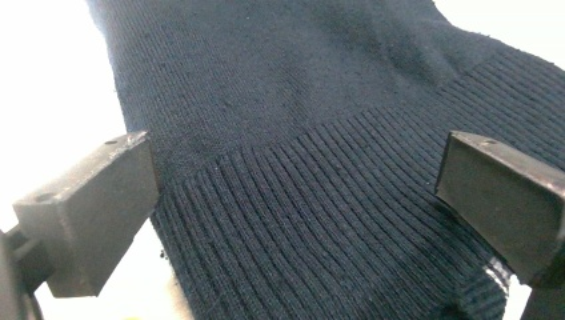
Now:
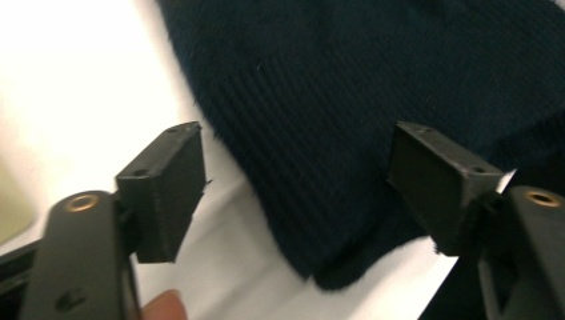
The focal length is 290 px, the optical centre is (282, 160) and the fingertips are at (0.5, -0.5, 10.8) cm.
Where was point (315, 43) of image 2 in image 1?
[289, 127]
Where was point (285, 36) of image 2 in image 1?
[254, 123]
